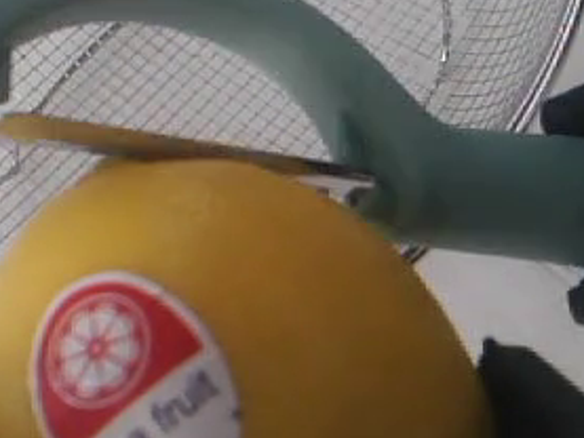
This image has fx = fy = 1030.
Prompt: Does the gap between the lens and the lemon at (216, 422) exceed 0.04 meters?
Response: Yes.

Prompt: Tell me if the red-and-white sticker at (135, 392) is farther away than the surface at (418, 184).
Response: No.

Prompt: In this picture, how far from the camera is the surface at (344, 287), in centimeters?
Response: About 10 centimeters.

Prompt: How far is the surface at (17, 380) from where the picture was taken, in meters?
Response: About 0.10 meters.

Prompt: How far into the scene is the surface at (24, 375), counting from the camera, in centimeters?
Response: About 10 centimeters.

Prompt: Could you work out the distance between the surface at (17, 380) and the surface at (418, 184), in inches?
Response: About 2 inches.

